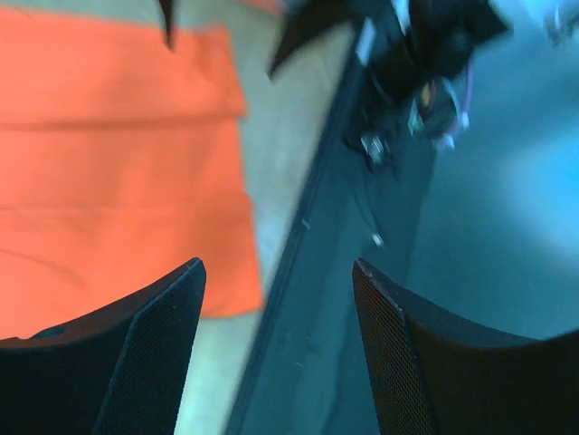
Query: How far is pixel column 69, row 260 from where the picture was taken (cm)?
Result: Measured from the camera, pixel column 69, row 260 is 25.4 centimeters away.
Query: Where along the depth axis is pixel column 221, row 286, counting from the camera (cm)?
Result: Pixel column 221, row 286 appears at a camera distance of 29.0 centimeters.
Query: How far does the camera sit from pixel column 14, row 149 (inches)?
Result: The camera is separated from pixel column 14, row 149 by 10.0 inches.
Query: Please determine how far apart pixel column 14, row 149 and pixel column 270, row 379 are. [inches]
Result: A string stretched from pixel column 14, row 149 to pixel column 270, row 379 would measure 10.3 inches.
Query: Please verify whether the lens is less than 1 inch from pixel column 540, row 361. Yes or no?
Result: no
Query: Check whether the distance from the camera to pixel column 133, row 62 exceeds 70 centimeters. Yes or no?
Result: no
